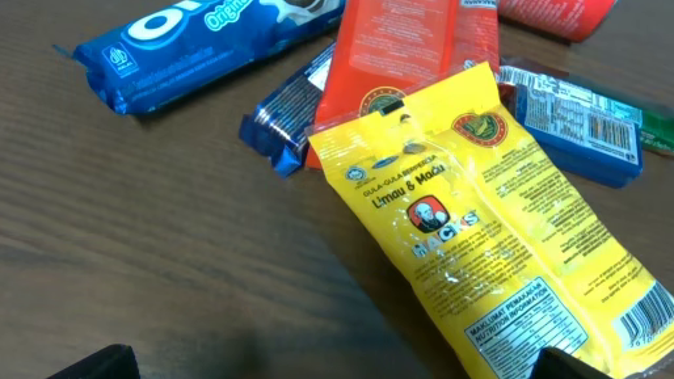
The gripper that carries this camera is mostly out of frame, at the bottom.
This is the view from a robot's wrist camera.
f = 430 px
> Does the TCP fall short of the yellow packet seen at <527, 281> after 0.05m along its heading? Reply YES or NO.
YES
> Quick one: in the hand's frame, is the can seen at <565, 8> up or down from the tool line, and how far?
Up: 0.074m
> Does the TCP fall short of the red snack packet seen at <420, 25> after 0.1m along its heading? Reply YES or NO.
YES
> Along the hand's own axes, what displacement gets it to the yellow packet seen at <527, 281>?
Right: 0.083m; down: 0.029m; forward: 0.077m
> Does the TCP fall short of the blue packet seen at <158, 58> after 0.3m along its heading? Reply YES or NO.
NO
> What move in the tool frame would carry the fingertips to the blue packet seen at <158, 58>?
Left: 0.083m; up: 0.052m; forward: 0.146m
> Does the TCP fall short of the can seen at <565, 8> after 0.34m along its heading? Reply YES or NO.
NO
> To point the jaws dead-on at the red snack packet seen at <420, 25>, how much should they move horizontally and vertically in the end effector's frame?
Right: 0.049m; up: 0.065m
